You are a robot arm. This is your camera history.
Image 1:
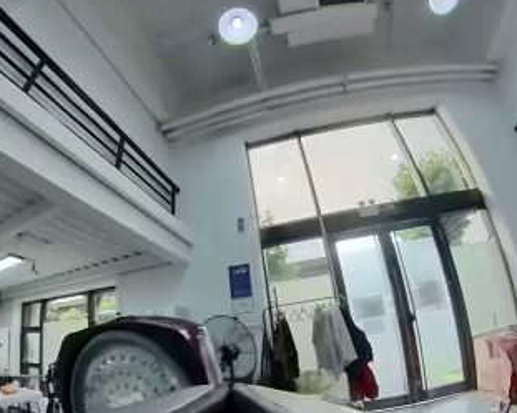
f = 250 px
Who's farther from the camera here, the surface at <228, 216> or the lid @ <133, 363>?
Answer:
the surface at <228, 216>
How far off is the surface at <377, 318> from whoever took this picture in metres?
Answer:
2.89 m
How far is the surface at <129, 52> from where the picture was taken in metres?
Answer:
3.45 m
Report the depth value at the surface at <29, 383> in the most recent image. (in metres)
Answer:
3.05 m
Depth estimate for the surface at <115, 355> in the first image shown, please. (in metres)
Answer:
0.24 m
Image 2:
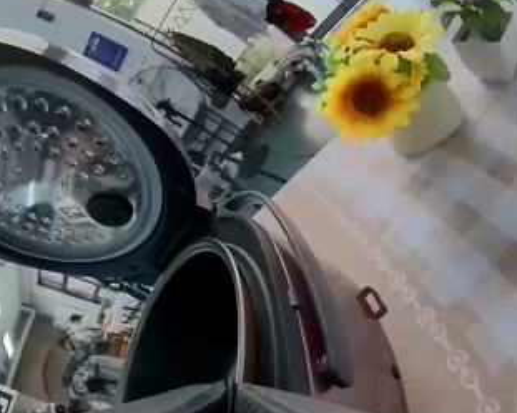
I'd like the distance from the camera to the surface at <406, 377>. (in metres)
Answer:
0.19 m
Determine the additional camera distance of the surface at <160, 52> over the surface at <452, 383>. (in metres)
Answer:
2.35 m
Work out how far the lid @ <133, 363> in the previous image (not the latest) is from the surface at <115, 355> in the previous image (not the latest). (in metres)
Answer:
0.03 m
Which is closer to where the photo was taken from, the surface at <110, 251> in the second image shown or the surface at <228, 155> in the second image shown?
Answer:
the surface at <110, 251> in the second image shown
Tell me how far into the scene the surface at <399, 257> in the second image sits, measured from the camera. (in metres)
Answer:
0.26 m
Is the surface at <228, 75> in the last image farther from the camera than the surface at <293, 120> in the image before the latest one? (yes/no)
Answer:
no
